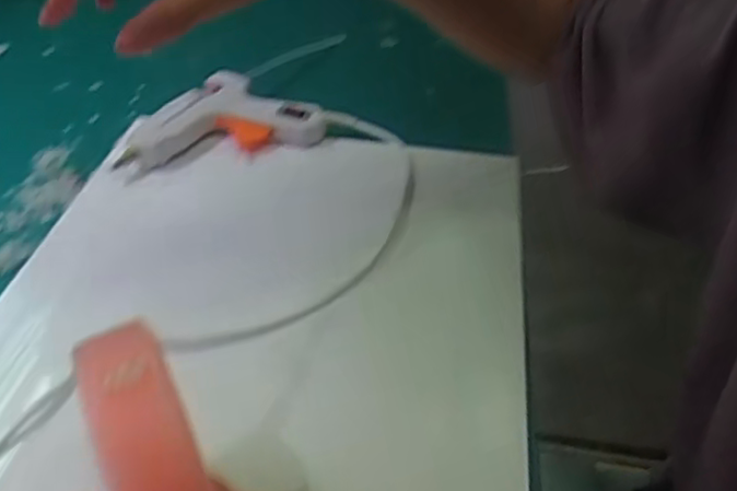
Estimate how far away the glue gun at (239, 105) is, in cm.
57.6
